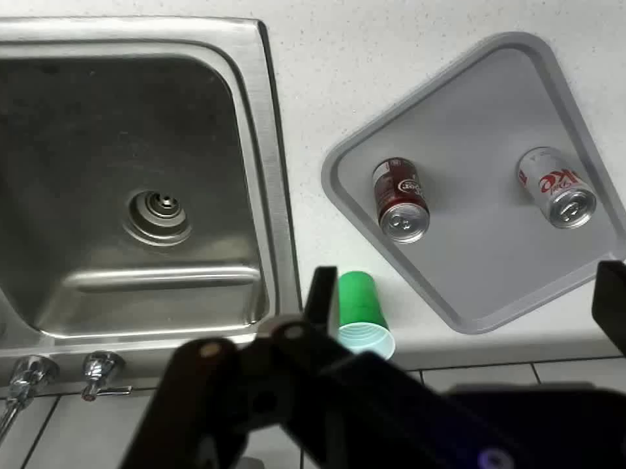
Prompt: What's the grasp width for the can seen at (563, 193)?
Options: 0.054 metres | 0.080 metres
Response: 0.054 metres

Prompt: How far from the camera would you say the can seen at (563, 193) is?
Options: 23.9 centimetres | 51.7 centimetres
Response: 51.7 centimetres

